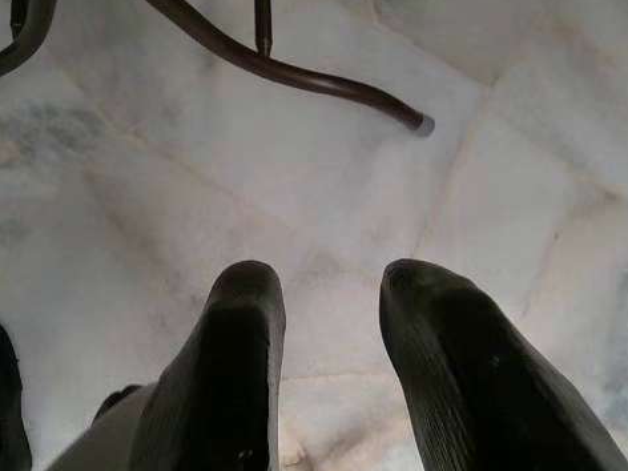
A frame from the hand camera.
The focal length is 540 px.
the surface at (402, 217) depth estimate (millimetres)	667
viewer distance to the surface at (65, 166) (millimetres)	645
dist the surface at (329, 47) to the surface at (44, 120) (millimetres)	374
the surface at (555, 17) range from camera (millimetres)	731
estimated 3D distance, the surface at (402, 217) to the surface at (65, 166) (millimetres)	422
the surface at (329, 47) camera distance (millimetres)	694
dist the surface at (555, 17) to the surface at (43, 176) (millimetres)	694
